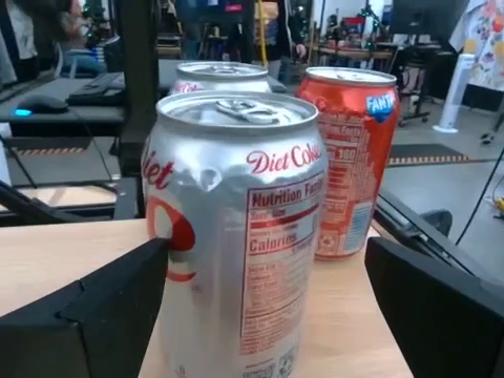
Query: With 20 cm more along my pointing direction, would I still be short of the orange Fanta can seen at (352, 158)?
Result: no
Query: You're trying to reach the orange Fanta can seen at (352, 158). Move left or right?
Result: right
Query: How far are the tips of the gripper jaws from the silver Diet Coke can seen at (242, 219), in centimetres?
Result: 1.4 cm
